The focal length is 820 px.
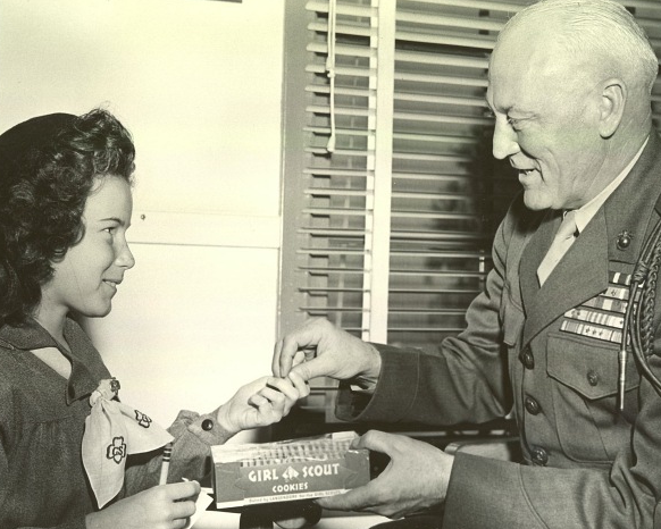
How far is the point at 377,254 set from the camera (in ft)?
8.14

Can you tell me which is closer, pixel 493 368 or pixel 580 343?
pixel 580 343

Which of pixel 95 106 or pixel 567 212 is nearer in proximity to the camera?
pixel 567 212

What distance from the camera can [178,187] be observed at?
2377 millimetres

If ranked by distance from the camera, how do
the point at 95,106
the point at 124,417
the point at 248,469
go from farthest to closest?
1. the point at 95,106
2. the point at 124,417
3. the point at 248,469

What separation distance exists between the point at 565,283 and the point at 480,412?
0.52 m

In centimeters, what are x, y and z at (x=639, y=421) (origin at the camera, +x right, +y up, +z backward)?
(54, -27, -143)

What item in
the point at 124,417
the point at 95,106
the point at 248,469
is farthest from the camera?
the point at 95,106

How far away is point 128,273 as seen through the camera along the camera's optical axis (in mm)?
2340

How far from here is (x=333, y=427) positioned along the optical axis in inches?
97.6

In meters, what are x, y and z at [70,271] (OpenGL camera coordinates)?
(-0.54, -0.02, -1.71)

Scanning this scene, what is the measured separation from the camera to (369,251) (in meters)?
2.49

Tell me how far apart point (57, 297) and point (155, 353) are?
0.69 meters

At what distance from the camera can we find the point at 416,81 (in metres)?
2.57

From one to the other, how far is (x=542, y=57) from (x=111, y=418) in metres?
1.11

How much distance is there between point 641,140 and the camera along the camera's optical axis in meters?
1.66

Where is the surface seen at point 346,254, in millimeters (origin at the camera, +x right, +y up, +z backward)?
(50, 29, -2479)

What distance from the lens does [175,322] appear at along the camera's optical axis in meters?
2.39

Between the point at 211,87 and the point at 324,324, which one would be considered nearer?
the point at 324,324

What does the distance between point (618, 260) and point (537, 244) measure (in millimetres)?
256

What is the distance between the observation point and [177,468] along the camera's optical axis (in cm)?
187

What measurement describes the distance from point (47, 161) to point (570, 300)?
110 cm

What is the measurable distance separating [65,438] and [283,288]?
916mm
